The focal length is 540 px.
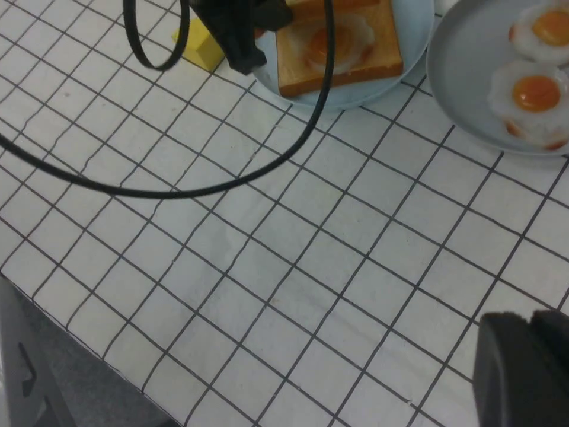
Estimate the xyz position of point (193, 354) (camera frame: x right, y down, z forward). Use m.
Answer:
(-0.076, 0.117, 0.450)

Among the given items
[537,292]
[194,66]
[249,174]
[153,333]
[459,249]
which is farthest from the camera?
[194,66]

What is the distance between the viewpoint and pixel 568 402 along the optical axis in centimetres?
8.1

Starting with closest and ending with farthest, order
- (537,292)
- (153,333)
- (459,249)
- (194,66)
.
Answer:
(537,292) → (459,249) → (153,333) → (194,66)

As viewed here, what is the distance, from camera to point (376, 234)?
0.451m

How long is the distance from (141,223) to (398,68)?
0.277 m

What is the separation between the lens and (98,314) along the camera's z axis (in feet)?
1.592

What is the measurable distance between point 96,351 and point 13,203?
0.189 metres

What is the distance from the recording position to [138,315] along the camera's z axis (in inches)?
18.72

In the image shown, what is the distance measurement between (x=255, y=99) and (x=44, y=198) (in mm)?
232

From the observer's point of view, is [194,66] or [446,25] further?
[194,66]

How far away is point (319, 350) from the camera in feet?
1.398

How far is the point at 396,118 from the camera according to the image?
488 mm

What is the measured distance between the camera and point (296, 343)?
43.2cm

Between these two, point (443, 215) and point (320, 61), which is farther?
point (320, 61)

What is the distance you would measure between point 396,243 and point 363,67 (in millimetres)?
167

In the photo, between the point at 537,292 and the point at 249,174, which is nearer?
the point at 537,292

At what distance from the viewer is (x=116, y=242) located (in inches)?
20.04

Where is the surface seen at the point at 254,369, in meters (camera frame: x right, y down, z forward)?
(-0.024, 0.126, 0.433)

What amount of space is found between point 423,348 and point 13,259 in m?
0.390

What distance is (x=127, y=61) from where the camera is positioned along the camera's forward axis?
1.938 feet

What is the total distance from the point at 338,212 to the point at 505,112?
0.166 meters

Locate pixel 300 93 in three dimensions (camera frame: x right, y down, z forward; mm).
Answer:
(15, -114, 514)
